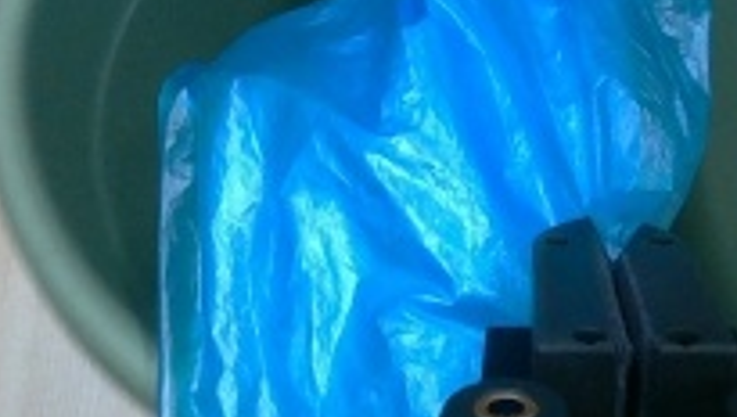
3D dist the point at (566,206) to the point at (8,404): 11.4 inches
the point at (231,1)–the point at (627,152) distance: 5.3 inches
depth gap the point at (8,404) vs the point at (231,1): 4.6 inches
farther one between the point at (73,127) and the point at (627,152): The point at (73,127)
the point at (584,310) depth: 3.2 inches
